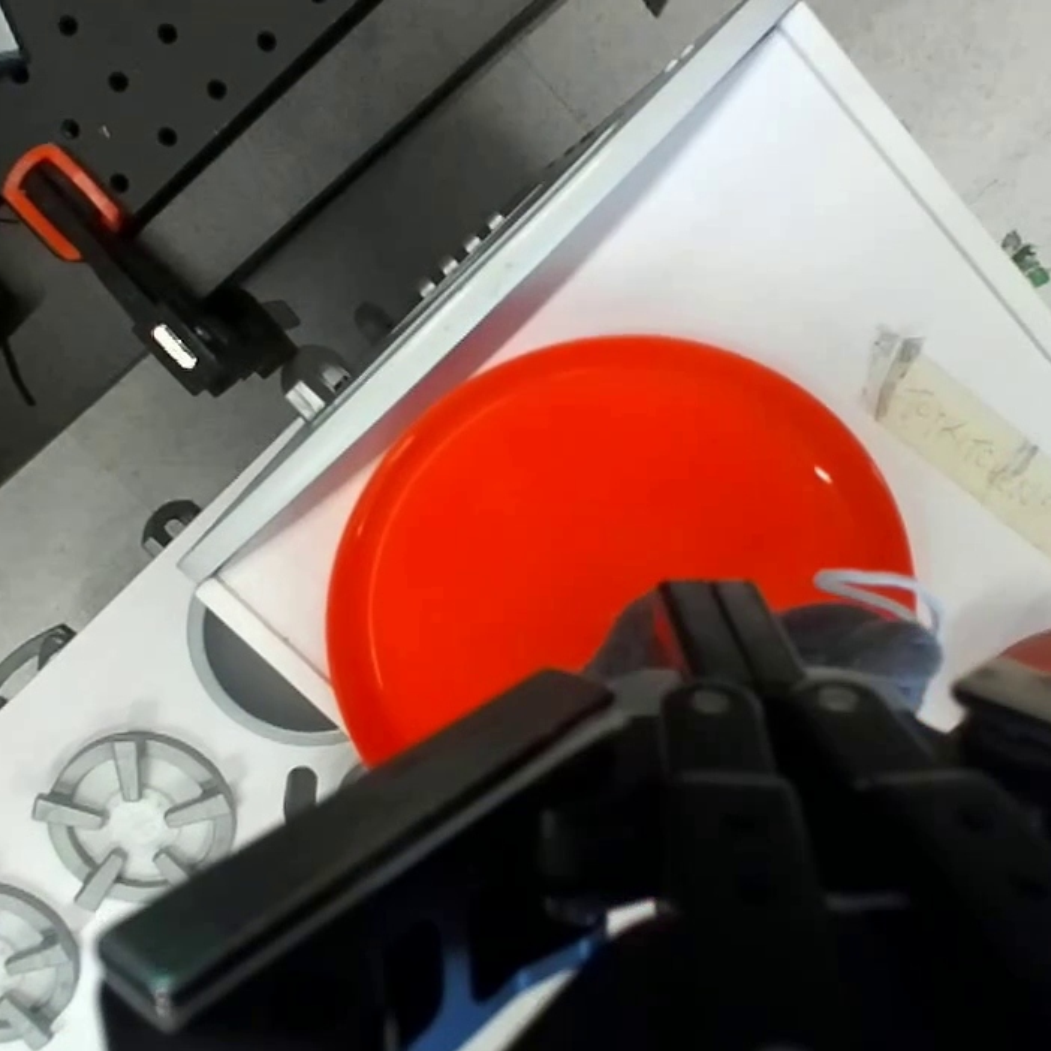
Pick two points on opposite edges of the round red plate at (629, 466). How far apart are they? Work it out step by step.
Actual size ≈ 16.5 cm
Edges: (329, 603), (839, 421)
Size in pixels = √((839 - 329)² + (603 - 421)²) = 542 px
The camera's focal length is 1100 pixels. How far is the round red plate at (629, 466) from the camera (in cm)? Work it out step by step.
Depth = focal length · actual size / size in pixels = 1100 · 16.5 / 542 = 33.5 cm
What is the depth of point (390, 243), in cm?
107.8
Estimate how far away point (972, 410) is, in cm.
34.5
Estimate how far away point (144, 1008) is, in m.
0.08
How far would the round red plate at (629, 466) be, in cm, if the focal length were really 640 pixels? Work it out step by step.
Depth = focal length · actual size / size in pixels = 640 · 16.5 / 542 = 19.5 cm
